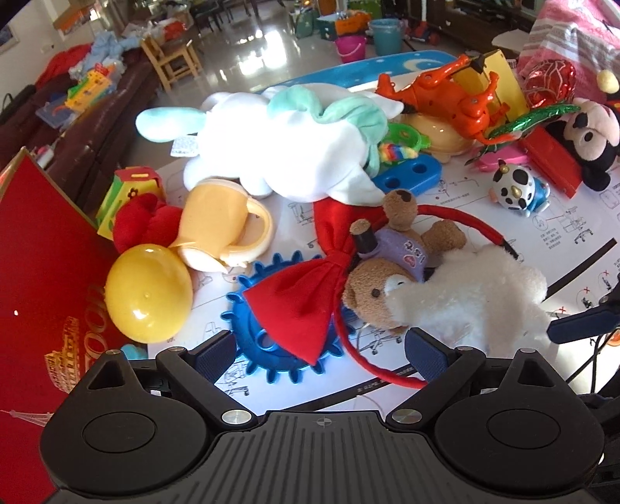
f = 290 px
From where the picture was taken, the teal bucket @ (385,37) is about 1.37 m away.
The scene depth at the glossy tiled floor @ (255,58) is 2.03 m.
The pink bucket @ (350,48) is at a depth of 1.40 m.
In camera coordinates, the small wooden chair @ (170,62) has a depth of 1.88 m.
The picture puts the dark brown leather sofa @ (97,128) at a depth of 1.09 m.
